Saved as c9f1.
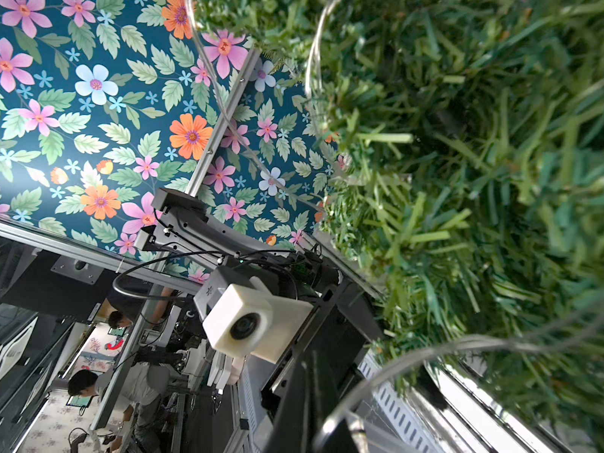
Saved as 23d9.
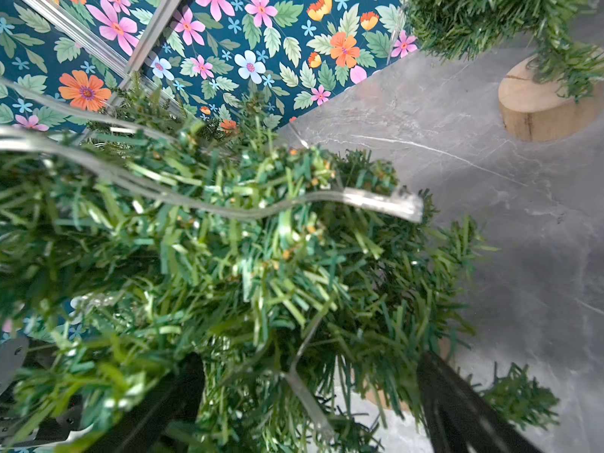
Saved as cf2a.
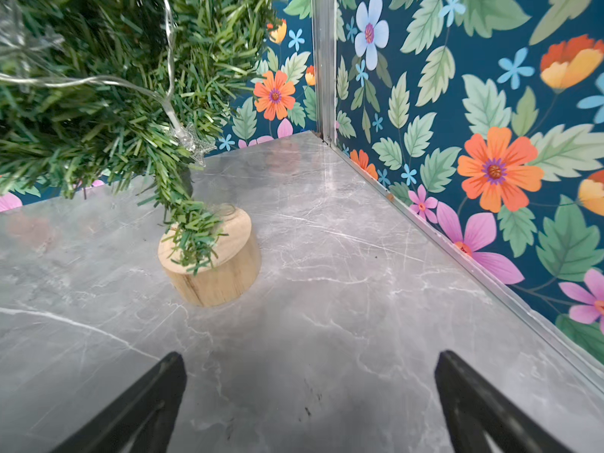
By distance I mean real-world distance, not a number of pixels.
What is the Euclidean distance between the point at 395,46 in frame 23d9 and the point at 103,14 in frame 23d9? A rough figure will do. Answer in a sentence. Between the point at 395,46 in frame 23d9 and the point at 103,14 in frame 23d9, the distance is 77 cm.
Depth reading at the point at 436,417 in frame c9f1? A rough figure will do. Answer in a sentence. Measured from the camera, the point at 436,417 in frame c9f1 is 8 cm away.
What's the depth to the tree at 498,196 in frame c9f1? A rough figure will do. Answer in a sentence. The tree at 498,196 in frame c9f1 appears at a camera distance of 10 cm.
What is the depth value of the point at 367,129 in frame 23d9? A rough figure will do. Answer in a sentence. The estimated depth of the point at 367,129 in frame 23d9 from the camera is 54 cm.
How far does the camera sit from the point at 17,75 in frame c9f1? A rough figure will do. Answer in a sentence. The range from the camera to the point at 17,75 in frame c9f1 is 57 cm.
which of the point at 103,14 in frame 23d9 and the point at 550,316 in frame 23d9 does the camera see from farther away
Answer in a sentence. Of the pair the point at 103,14 in frame 23d9 and the point at 550,316 in frame 23d9, the one farther out is the point at 103,14 in frame 23d9.
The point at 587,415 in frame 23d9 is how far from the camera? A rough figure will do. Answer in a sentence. The camera sees the point at 587,415 in frame 23d9 at a depth of 20 cm.
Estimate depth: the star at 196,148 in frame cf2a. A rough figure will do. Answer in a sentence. Looking through the camera, the star at 196,148 in frame cf2a is about 16 cm away.
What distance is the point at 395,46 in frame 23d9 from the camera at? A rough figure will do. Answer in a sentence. The depth of the point at 395,46 in frame 23d9 is 58 cm.
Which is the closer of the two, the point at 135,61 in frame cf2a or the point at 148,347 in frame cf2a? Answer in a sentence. Between the point at 135,61 in frame cf2a and the point at 148,347 in frame cf2a, the one that comes first in depth is the point at 135,61 in frame cf2a.
